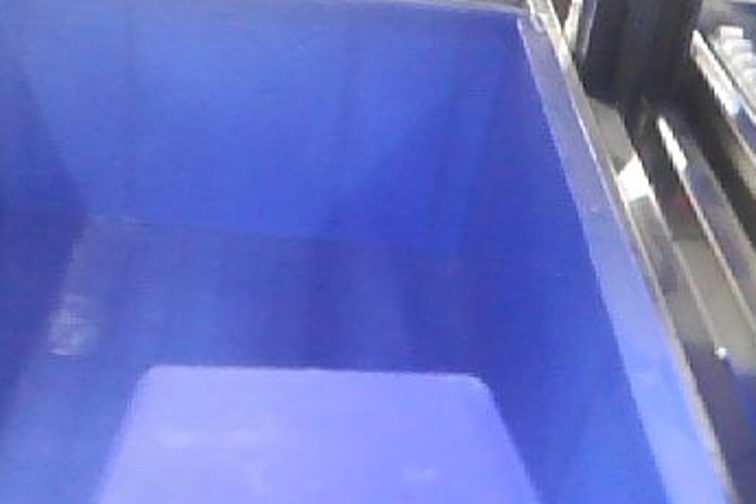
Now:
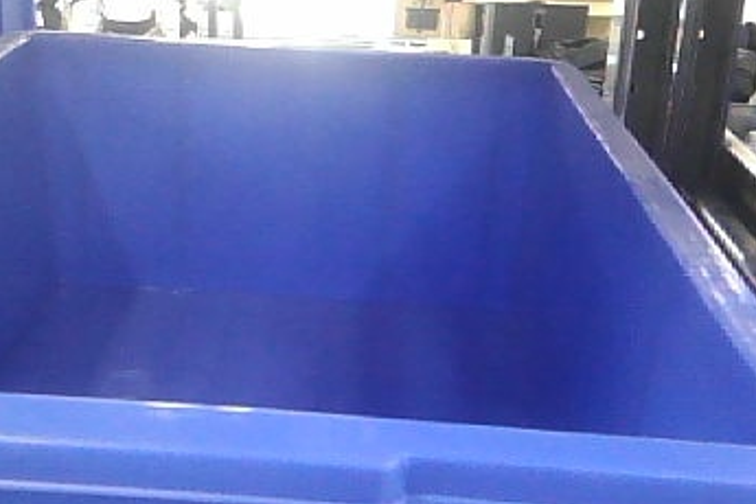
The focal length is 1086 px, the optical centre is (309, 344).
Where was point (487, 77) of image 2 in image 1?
[449, 25]
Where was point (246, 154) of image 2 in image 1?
[199, 91]
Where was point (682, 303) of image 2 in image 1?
[615, 382]
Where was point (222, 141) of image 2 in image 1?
[174, 77]
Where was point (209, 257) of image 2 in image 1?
[159, 191]
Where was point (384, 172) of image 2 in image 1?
[340, 116]
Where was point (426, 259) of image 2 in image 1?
[379, 203]
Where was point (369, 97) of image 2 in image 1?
[327, 40]
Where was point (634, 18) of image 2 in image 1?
out of view
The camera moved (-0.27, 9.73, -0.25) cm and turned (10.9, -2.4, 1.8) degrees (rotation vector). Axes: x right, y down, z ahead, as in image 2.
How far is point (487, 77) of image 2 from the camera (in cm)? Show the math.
Same point in image 1: (449, 25)
Lens distortion: small
With the camera's turn undone = (449, 25) rotated by (-10.9, 2.4, -1.8) degrees = (483, 234)
Disparity in y = 234 - 77 = 157 px
Pixels from centre = 234 - 344 = -110 px
Depth = (focal length * move down - pixels from centre * move ahead) / disparity = (1086 * 9.73 - (-110) * (-0.25)) / 157 = (10566.78 - 27.5) / 157 = 10539.28 / 157 = 67.1 cm
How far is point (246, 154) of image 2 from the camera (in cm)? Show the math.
Same point in image 1: (199, 91)
Lens distortion: small
With the camera's turn undone = (199, 91) rotated by (-10.9, 2.4, -1.8) degrees = (243, 305)
Disparity in y = 305 - 154 = 151 px
Pixels from centre = 305 - 344 = -39 px
Depth = (focal length * move down - pixels from centre * move ahead) / disparity = (1086 * 9.73 - (-39) * (-0.25)) / 151 = (10566.78 - 9.75) / 151 = 10557.03 / 151 = 69.9 cm
